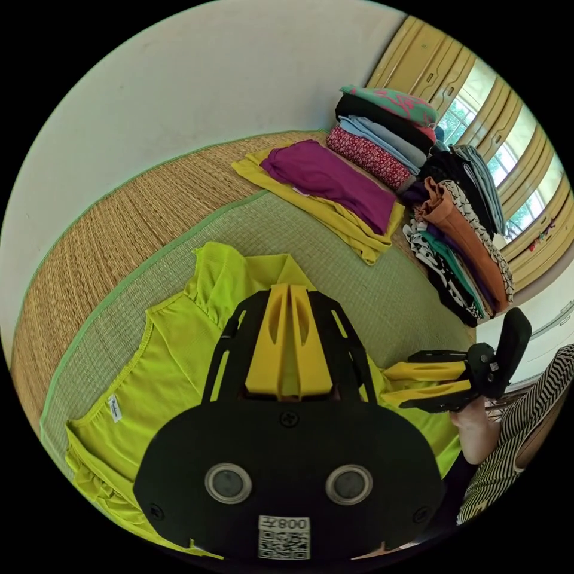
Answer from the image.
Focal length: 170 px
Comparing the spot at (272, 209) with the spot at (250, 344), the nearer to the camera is the spot at (250, 344).
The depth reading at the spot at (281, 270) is 21.9 centimeters.
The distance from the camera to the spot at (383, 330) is 23.5 centimeters.
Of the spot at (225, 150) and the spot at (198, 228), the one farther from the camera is the spot at (225, 150).
